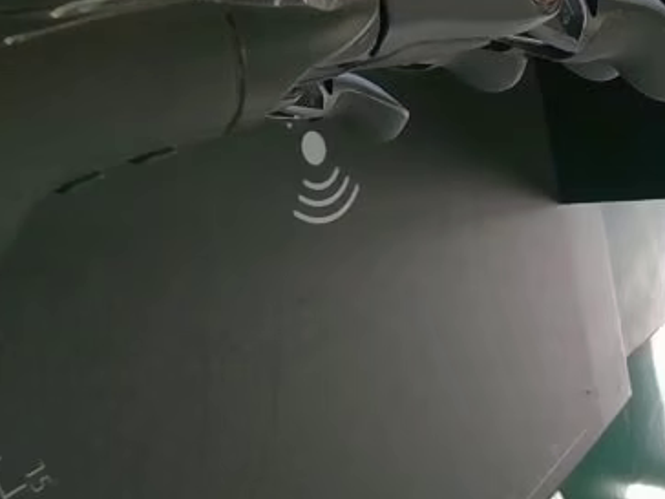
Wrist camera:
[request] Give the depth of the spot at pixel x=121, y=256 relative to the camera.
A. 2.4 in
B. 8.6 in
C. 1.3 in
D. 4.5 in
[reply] B
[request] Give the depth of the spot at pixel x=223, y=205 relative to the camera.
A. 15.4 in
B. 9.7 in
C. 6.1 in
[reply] B
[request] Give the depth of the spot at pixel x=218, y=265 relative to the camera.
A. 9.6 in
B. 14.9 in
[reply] A
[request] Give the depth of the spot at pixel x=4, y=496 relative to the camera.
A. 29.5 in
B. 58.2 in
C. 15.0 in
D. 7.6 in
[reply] D
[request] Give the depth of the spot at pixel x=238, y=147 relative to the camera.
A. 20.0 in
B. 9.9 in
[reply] B
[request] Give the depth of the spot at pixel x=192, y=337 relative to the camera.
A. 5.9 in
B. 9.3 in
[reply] B
